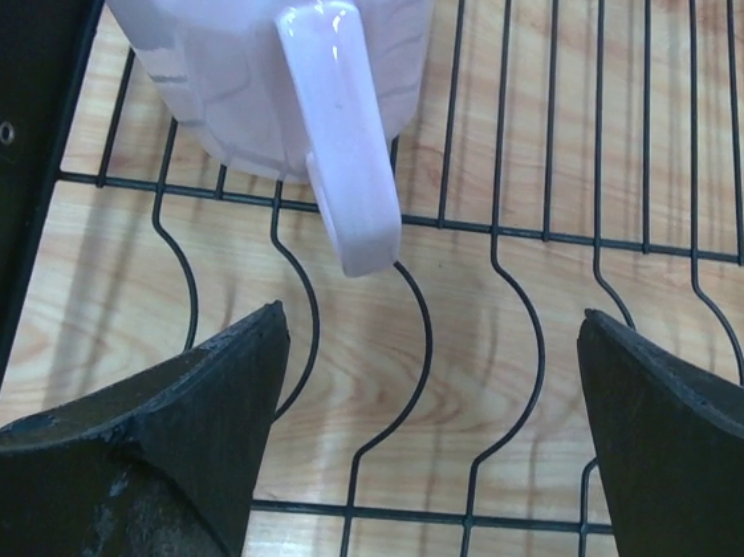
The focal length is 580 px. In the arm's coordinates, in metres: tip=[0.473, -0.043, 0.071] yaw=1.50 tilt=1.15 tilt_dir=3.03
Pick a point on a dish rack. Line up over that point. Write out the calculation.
Dish rack: pixel (707, 66)
Going straight down, the gripper lands at: (415, 332)
Gap right in the picture ≈ 0.122 m
Gap up in the picture ≈ 0.115 m
Picture right, in the arm's axes = (cos(yaw), sin(yaw)) = (cos(1.50), sin(1.50)) = (0.071, 0.997)
Picture up, in the arm's axes = (-sin(yaw), cos(yaw)) = (-0.997, 0.071)
Move = gap right × picture right + gap up × picture up = 0.122 × (0.071, 0.997) + 0.115 × (-0.997, 0.071) = (-0.106, 0.130) m
New position = tip + move = (0.473, -0.043) + (-0.106, 0.130) = (0.367, 0.087) m
Distance to move = √((-0.106)² + 0.130²) = 0.168 m
Lined up before the move (within 0.02 m)? 0.168 ≥ 0.02, so no
